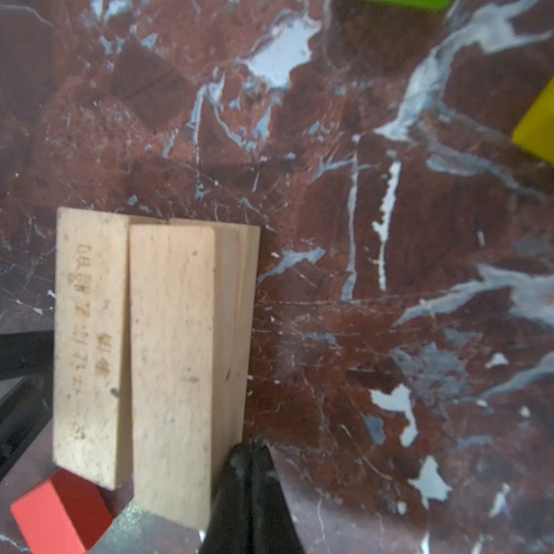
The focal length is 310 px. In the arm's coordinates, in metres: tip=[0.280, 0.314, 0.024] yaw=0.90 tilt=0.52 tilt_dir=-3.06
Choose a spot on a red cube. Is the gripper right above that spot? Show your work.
Red cube: at (59, 513)
Going straight down, the gripper lands at: (256, 433)
Gap right in the image ≈ -0.074 m
Gap up in the image ≈ -0.037 m
Image right, in the arm's axes = (cos(yaw), sin(yaw)) = (cos(0.90), sin(0.90)) = (0.622, 0.783)
Image up, in the arm's axes = (-sin(yaw), cos(yaw)) = (-0.783, 0.622)
Move = gap right × image right + gap up × image up = -0.074 × (0.622, 0.783) + (-0.037) × (-0.783, 0.622) = (-0.017, -0.081) m
New position = tip + move = (0.280, 0.314) + (-0.017, -0.081) = (0.263, 0.233) m
Distance to move = √((-0.017)² + (-0.081)²) = 0.083 m
Lined up (within 0.02 m)? 0.083 ≥ 0.02, so no
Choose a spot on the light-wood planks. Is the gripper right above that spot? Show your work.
Light-wood planks: at (150, 345)
Going straight down, the gripper lands at: (256, 433)
Gap right in the image ≈ -0.018 m
Gap up in the image ≈ 0.036 m
Image right, in the arm's axes = (cos(yaw), sin(yaw)) = (cos(0.90), sin(0.90)) = (0.622, 0.783)
Image up, in the arm's axes = (-sin(yaw), cos(yaw)) = (-0.783, 0.622)
Move = gap right × image right + gap up × image up = -0.018 × (0.622, 0.783) + 0.036 × (-0.783, 0.622) = (-0.039, 0.008) m
New position = tip + move = (0.280, 0.314) + (-0.039, 0.008) = (0.241, 0.322) m
Distance to move = √((-0.039)² + 0.008²) = 0.040 m
Lined up (within 0.02 m)? 0.040 ≥ 0.02, so no
